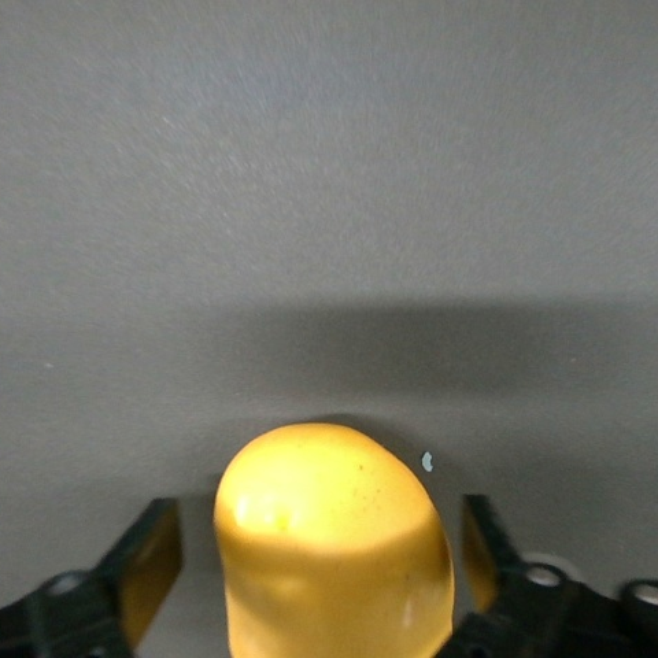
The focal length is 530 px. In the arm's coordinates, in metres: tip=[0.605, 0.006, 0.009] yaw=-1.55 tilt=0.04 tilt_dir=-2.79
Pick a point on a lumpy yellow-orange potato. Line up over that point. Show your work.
Lumpy yellow-orange potato: pixel (332, 542)
Where the gripper would land: (323, 535)
Gap right in the image ≈ 0.005 m
Gap up in the image ≈ 0.017 m
Image right, in the arm's axes = (cos(yaw), sin(yaw)) = (cos(-1.55), sin(-1.55)) = (0.021, -1.000)
Image up, in the arm's axes = (-sin(yaw), cos(yaw)) = (1.000, 0.021)
Move = gap right × image right + gap up × image up = 0.005 × (0.021, -1.000) + 0.017 × (1.000, 0.021) = (0.017, -0.005) m
Goal = tip + move = (0.605, 0.006) + (0.017, -0.005) = (0.622, 0.001) m
Distance to move = √(0.017² + (-0.005)²) = 0.018 m
Lined up to begin with (within 0.02 m)? 0.018 < 0.02, so yes
